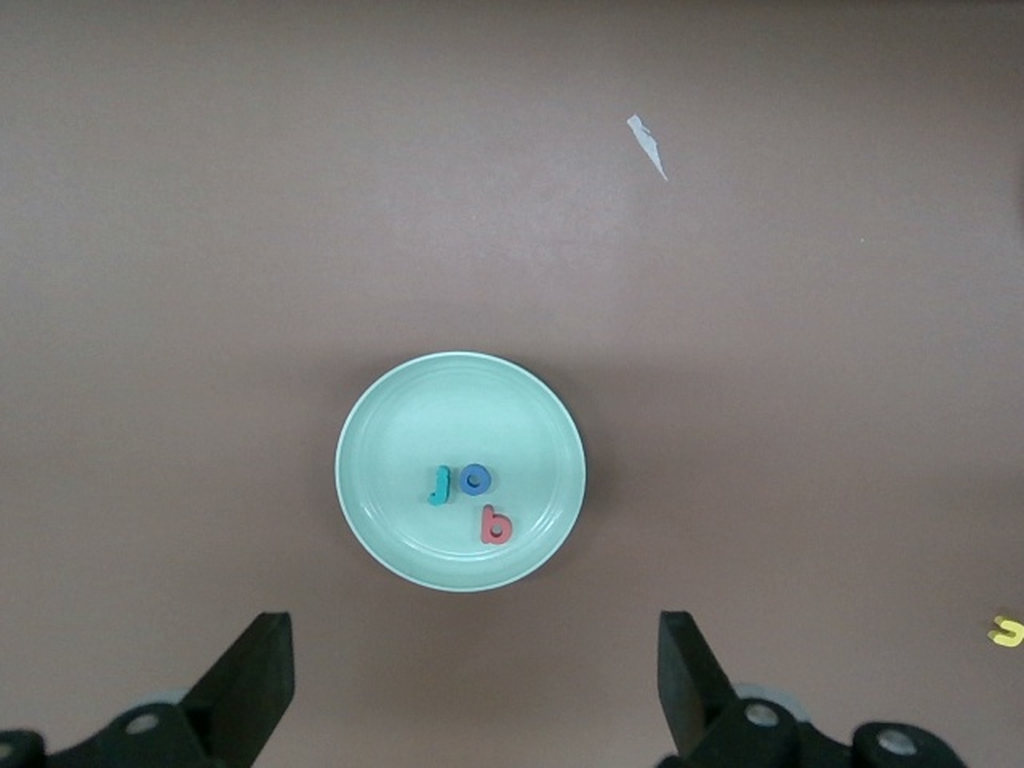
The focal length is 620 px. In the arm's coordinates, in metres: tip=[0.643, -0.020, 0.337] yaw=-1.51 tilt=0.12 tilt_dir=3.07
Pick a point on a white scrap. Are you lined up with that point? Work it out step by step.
White scrap: at (645, 140)
Spot straight below the gripper: (510, 381)
Error right in the image ≈ 0.107 m
Error up in the image ≈ 0.183 m
Image right, in the arm's axes = (cos(yaw), sin(yaw)) = (cos(-1.51), sin(-1.51)) = (0.061, -0.998)
Image up, in the arm's axes = (-sin(yaw), cos(yaw)) = (0.998, 0.061)
Move = error right × image right + error up × image up = 0.107 × (0.061, -0.998) + 0.183 × (0.998, 0.061) = (0.189, -0.096) m
Goal = tip + move = (0.643, -0.020) + (0.189, -0.096) = (0.832, -0.116) m
Distance to move = √(0.189² + (-0.096)²) = 0.212 m
Lined up (within 0.02 m)? 0.212 ≥ 0.02, so no
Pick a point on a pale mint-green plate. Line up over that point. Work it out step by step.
Pale mint-green plate: at (450, 408)
Spot straight below the gripper: (510, 381)
Error right in the image ≈ -0.049 m
Error up in the image ≈ -0.022 m
Image right, in the arm's axes = (cos(yaw), sin(yaw)) = (cos(-1.51), sin(-1.51)) = (0.061, -0.998)
Image up, in the arm's axes = (-sin(yaw), cos(yaw)) = (0.998, 0.061)
Move = error right × image right + error up × image up = -0.049 × (0.061, -0.998) + (-0.022) × (0.998, 0.061) = (-0.025, 0.048) m
Goal = tip + move = (0.643, -0.020) + (-0.025, 0.048) = (0.618, 0.028) m
Distance to move = √((-0.025)² + 0.048²) = 0.054 m
Lined up already (within 0.02 m)? 0.054 ≥ 0.02, so no
